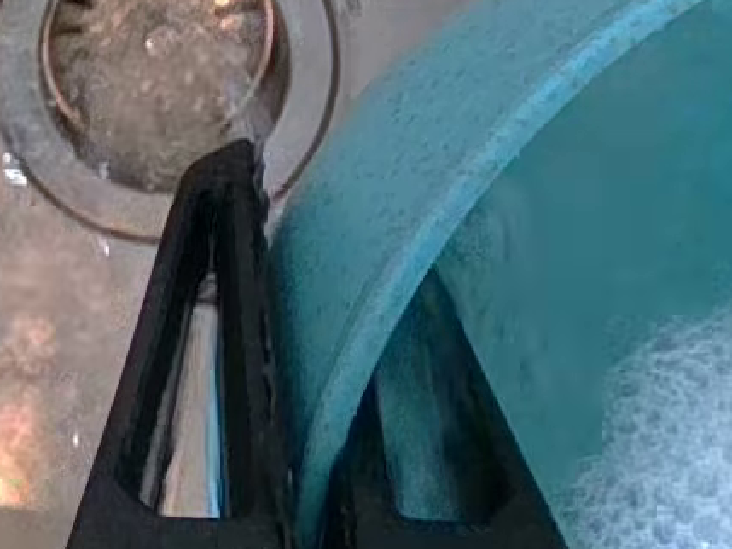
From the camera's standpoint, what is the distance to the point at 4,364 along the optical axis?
12.63 inches

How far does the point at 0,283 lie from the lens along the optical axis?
0.319 metres

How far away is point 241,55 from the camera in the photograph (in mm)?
345

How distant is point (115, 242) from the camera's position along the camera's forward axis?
33.5cm

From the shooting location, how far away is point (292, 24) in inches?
13.77

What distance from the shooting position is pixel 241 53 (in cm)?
34.5

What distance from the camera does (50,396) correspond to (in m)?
0.327
